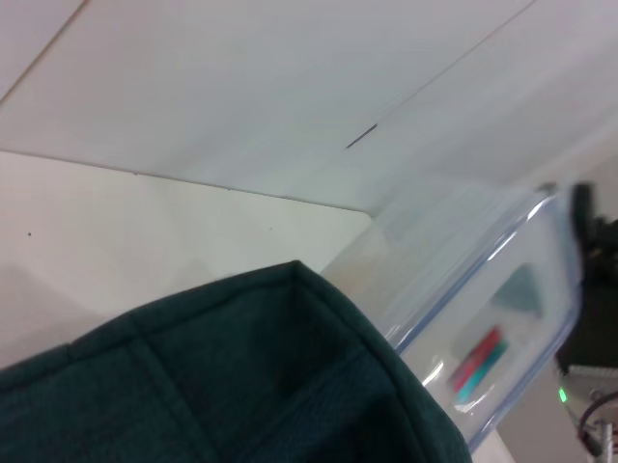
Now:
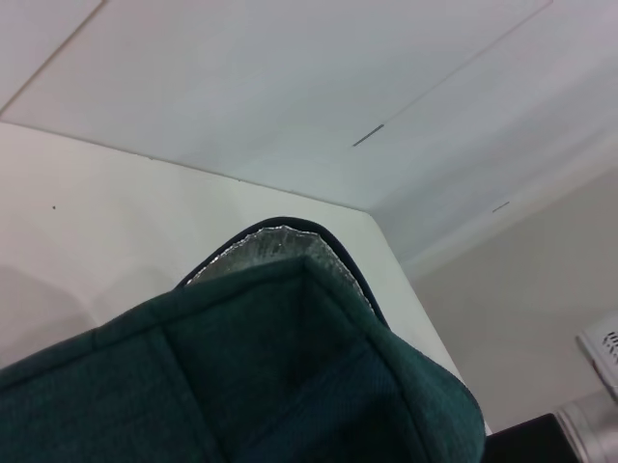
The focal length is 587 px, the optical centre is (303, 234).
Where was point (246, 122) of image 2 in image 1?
[231, 132]
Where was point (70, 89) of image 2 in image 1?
[41, 110]
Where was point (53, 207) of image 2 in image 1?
[28, 234]
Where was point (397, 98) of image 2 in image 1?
[387, 100]
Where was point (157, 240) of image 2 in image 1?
[141, 260]
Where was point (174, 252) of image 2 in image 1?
[159, 271]
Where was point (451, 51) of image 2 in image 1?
[441, 50]
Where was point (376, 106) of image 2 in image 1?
[366, 109]
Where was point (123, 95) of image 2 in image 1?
[98, 114]
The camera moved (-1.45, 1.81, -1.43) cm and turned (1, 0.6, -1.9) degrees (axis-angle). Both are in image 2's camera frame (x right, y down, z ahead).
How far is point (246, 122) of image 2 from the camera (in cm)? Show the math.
In image 1: (231, 132)
Lens distortion: small
Corrected for the turn = (231, 132) rotated by (-1, -0.6, 1.9) degrees = (228, 140)
Shift in x = 228 − 246 = -18 px
Pixels from centre = 228 − 303 = -75 px
Depth = (focal length × move right − pixels from centre × move ahead) / shift = (587 × (-1.45) − (-75) × (-1.43)) / (-18) = (-851.15 − 107.25) / (-18) = -958.4 / (-18) = 53.2 cm
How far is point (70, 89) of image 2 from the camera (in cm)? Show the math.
In image 1: (41, 110)
Lens distortion: small
Corrected for the turn = (41, 110) rotated by (-1, -0.6, 1.9) degrees = (39, 111)
Shift in x = 39 − 70 = -31 px
Pixels from centre = 39 − 303 = -264 px
Depth = (focal length × move right − pixels from centre × move ahead) / shift = (587 × (-1.45) − (-264) × (-1.43)) / (-31) = (-851.15 − 377.52) / (-31) = -1228.67 / (-31) = 39.6 cm
